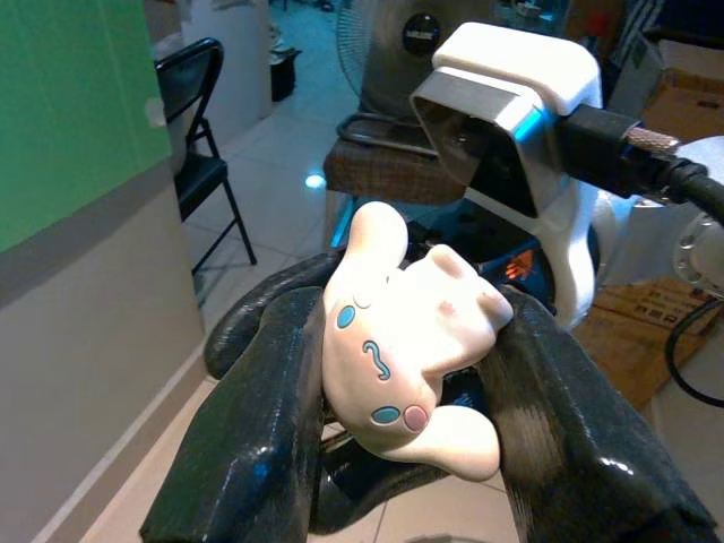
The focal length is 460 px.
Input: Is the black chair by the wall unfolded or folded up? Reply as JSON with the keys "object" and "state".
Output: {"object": "black chair", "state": "unfolded"}
Input: hey which is further back, the spot at pixel (39, 55) or the point at pixel (414, 341)
Output: spot at pixel (39, 55)
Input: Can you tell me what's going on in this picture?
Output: Black gripper fingers are holding a white cartoon-character toy with blue eyes and pink cheeks above a tiled floor in a cluttered room.
Input: What's the camera depth reading for the spot at pixel (369, 146) (m)? Leave out the unit.
Output: 1.097
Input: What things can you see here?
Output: I can see a white character toy, black gripper fingers, a white and silver camera-like device with a black cable, a black chair, a fan, cardboard boxes and a green panel on the wall.
